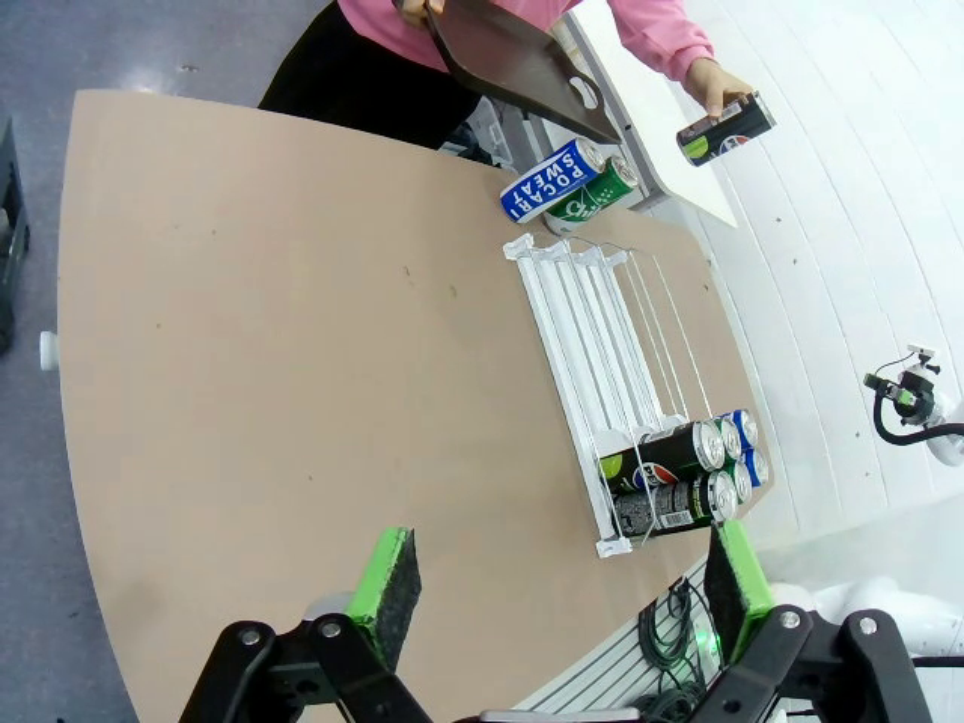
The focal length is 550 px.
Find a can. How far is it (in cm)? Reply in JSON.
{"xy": [577, 161], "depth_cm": 58.8}
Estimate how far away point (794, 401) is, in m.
1.838
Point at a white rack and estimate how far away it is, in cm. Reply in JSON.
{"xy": [588, 286], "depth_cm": 72.9}
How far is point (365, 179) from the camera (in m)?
0.521
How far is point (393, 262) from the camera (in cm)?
51.2
